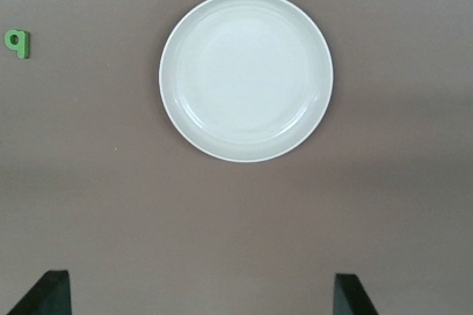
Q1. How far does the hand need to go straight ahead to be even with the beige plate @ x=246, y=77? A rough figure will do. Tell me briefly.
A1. 0.38 m.

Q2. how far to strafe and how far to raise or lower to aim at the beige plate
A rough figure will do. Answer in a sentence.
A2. The move is 0.03 m right and 0.07 m up.

